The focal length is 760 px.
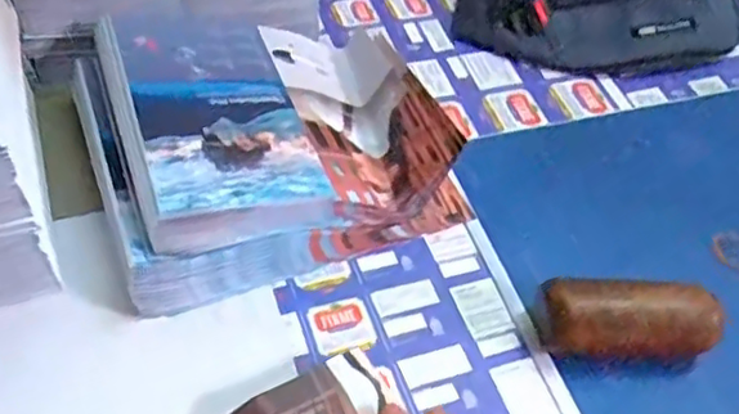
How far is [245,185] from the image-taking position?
427 millimetres

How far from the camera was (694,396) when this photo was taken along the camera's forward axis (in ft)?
1.420

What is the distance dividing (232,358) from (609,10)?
16.27 inches

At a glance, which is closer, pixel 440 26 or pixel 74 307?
pixel 74 307

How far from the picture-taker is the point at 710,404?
1.415ft

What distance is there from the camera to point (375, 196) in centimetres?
47.4

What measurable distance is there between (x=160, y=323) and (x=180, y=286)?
0.025 m

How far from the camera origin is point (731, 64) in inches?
25.39

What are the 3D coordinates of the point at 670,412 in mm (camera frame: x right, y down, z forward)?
(169, 116, 426)

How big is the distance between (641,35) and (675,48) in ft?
0.103

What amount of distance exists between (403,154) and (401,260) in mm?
70

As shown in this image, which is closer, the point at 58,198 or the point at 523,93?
the point at 58,198

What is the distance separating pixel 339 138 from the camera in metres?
0.500

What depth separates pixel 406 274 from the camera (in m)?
0.475

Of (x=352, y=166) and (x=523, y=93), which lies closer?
(x=352, y=166)

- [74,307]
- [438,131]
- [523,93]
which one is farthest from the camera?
[523,93]

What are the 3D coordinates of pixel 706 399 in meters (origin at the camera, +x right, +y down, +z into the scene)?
(0.193, 0.110, 0.433)

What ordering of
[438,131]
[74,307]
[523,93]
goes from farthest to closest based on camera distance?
[523,93] > [438,131] > [74,307]

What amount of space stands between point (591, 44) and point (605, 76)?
2.9 cm

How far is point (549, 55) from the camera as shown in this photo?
0.615m

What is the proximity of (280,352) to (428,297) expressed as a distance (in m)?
0.097

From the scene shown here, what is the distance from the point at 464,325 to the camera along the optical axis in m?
0.454

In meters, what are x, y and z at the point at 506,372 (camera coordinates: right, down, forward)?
(0.079, 0.095, 0.436)
